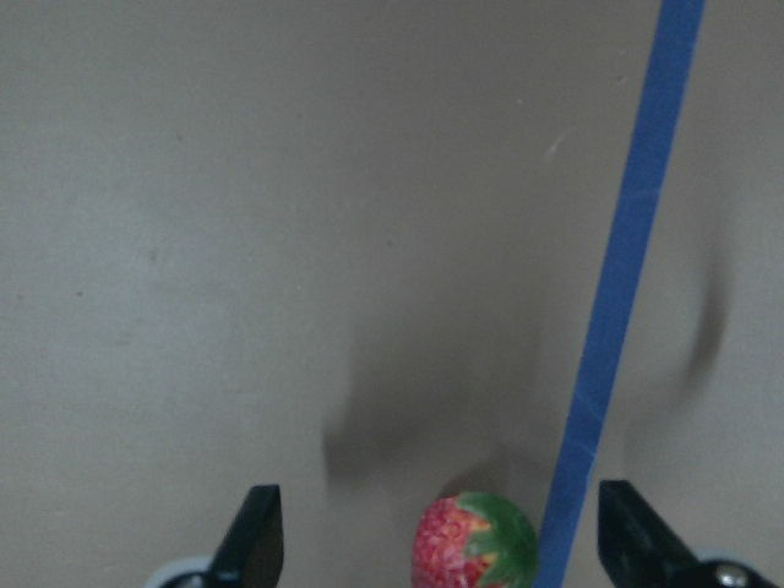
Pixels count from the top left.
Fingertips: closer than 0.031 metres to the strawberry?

yes

